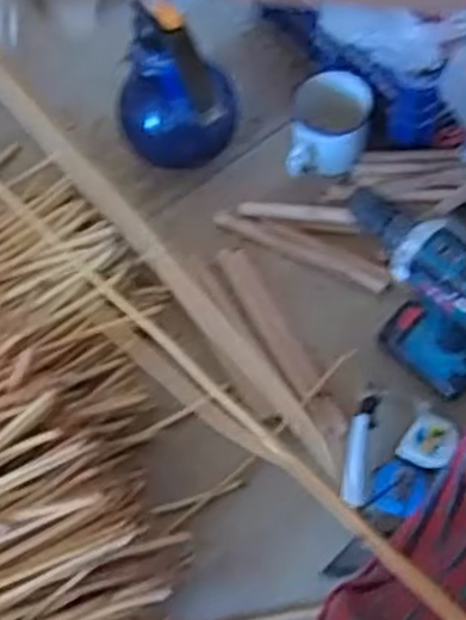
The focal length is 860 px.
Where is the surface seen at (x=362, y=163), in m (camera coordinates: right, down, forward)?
(0.155, -0.173, 1.006)

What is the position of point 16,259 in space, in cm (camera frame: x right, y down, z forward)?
(-22.3, -5.3, 90.1)

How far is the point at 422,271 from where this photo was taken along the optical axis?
76.5cm

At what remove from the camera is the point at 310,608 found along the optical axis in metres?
0.83

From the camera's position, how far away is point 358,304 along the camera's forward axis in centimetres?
95.6

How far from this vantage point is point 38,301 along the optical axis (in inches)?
35.96

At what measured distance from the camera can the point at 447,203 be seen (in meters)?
0.97

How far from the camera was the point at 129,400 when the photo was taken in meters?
0.89

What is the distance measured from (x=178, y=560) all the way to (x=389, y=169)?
1.671 feet

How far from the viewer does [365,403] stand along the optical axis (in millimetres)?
867

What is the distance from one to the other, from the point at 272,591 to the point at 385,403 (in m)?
0.22

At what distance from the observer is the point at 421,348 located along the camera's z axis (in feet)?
2.90

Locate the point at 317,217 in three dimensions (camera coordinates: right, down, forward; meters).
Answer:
(0.099, -0.107, 0.990)

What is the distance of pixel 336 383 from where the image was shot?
91.6 cm
